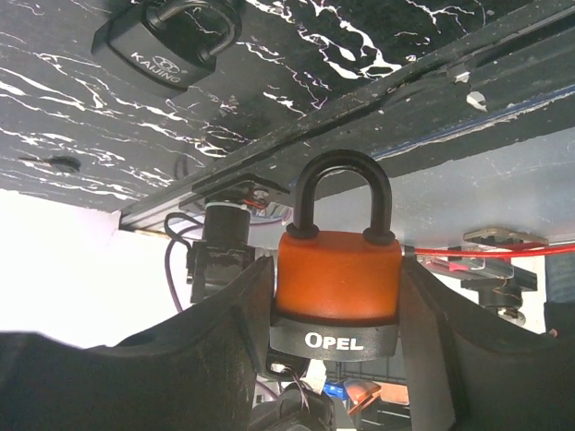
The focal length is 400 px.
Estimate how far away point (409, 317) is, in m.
0.114
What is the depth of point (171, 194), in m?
0.571
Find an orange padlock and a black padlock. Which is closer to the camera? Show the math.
Orange padlock: at (337, 267), depth ≈ 13.2 cm
Black padlock: at (144, 54), depth ≈ 23.4 cm
Comparison: 13.2 < 23.4
Closer: orange padlock
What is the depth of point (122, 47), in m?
0.231
